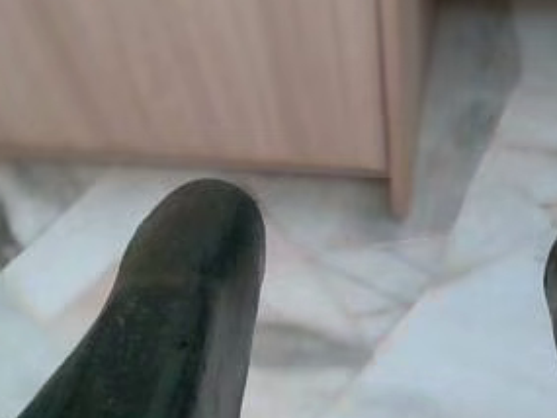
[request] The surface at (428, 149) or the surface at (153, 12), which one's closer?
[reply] the surface at (153, 12)
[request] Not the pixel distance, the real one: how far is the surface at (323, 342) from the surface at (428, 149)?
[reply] 29.9 centimeters
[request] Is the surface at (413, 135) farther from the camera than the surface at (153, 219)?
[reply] yes
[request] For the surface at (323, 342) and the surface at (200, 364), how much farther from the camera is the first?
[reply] 79.5 centimeters
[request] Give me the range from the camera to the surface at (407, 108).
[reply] 83.7 centimeters
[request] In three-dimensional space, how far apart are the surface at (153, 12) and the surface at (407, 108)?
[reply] 27.7 centimeters
